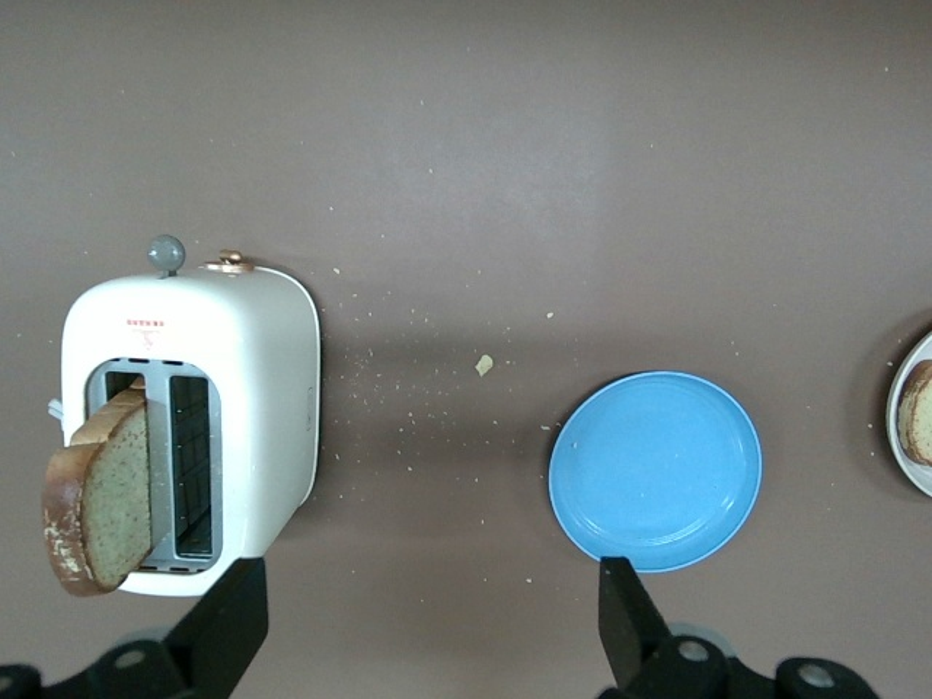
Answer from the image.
Image-space vertical direction needed to move the white toaster at <219, 335> onto the bread slice at <95, 494>: up or down?
down
Hey, is the plate at <656, 462> more than 20 centimeters away from the gripper's fingertips if you measure in a straight line? Write 1 for yes and 0 for no.
1
To bring the plate at <656, 462> to the white toaster at <219, 335>, should the robot move it toward the left or the right side of the image?
left
Someone wants to drag the plate at <656, 462> to the bread slice at <95, 494>. Do they drag it right or left in the picture?
left
Seen from the camera, does the bread slice at <95, 494> have to move closer or farther to get over to the plate at <656, 462>?
farther
The white toaster at <219, 335> is fixed in place. Closer to the camera or farther from it: which way does the plate at <656, 462> have to go to reach it?
closer
